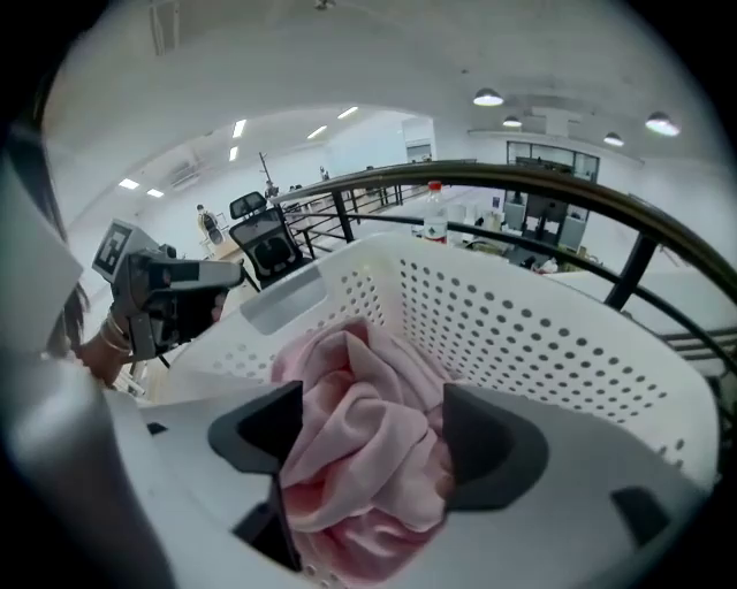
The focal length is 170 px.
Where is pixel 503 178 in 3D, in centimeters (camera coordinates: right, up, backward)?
(38.9, 34.6, -37.2)

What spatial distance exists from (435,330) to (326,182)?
1.18 meters

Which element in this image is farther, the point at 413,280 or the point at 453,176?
the point at 453,176

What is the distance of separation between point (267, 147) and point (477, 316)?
282.93 inches

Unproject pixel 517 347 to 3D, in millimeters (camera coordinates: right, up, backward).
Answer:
(128, -44, -121)

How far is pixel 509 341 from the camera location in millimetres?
126

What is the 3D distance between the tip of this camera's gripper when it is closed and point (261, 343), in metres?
0.10

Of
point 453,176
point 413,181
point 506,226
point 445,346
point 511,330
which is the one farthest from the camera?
point 506,226

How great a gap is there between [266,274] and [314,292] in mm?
1624

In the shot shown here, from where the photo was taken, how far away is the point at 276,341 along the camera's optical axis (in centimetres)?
15.7

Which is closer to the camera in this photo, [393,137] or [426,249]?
[426,249]

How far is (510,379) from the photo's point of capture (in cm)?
13.9

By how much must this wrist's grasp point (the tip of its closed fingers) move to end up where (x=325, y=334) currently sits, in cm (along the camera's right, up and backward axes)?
(-3.2, 2.1, -4.3)

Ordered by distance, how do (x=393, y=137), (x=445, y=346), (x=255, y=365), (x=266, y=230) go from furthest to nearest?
(x=393, y=137), (x=266, y=230), (x=445, y=346), (x=255, y=365)

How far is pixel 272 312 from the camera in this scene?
0.15 meters

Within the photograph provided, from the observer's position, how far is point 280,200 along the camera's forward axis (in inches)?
65.19

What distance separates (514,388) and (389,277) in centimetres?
18.9

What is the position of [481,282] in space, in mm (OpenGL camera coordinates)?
(90, 12, -126)

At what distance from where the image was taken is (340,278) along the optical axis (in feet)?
0.60

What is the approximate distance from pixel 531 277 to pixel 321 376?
180 mm

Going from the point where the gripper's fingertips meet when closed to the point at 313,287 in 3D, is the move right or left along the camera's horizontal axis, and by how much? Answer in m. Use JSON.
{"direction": "left", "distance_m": 0.048}

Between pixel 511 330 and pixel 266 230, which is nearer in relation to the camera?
pixel 511 330

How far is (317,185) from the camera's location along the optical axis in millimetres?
1074

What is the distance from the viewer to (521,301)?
0.10m

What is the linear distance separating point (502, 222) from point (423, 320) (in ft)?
25.71

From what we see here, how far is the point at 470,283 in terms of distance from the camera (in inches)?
5.33
